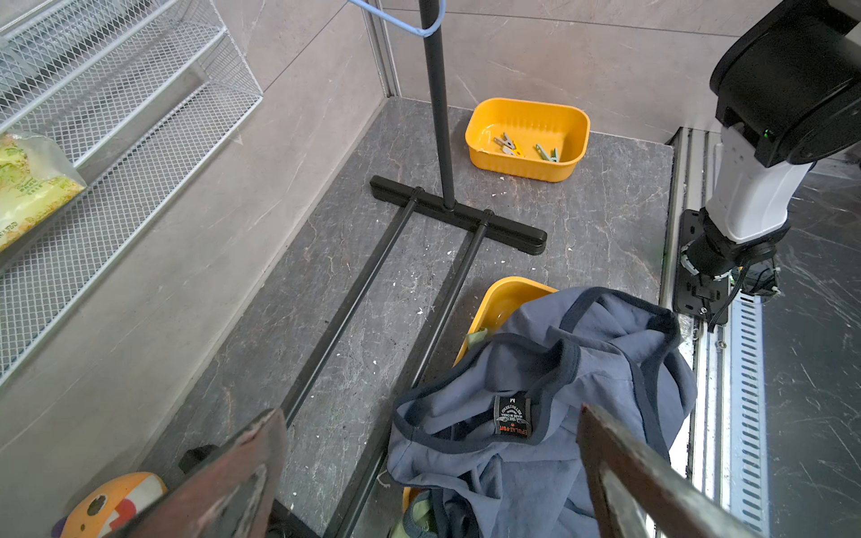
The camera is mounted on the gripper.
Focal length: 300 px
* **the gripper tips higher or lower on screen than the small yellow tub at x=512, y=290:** lower
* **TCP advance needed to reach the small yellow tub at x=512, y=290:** 35.7 centimetres
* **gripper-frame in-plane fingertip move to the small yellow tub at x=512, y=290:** 13.6 centimetres to the right; 18.1 centimetres down
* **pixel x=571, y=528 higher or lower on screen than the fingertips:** lower
